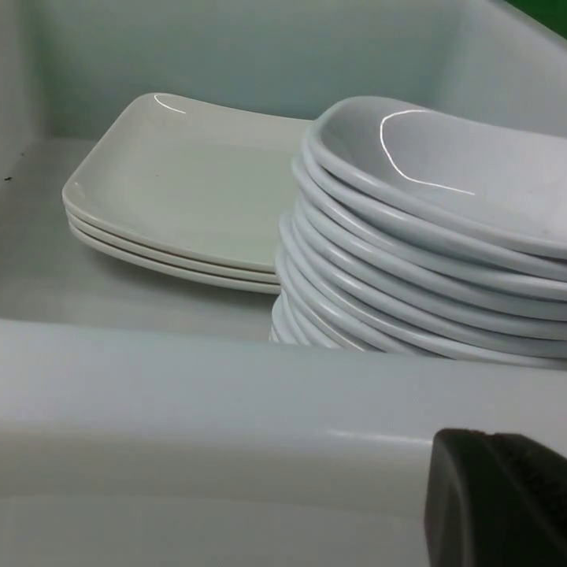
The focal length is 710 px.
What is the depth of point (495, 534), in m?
0.088
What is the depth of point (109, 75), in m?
0.595
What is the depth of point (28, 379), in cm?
14.2
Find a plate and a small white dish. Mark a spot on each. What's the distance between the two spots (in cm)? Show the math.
Plate: at (107, 249), depth ≈ 41.4 cm
Small white dish: at (530, 191), depth ≈ 27.9 cm
Offset across the image ≈ 18.7 cm
Depth offset = 41.4 − 27.9 = 13.5 cm
Straight-line distance = √(offset across the image² + depth offset²) = √(18.7² + 13.5²) = 23.1 cm
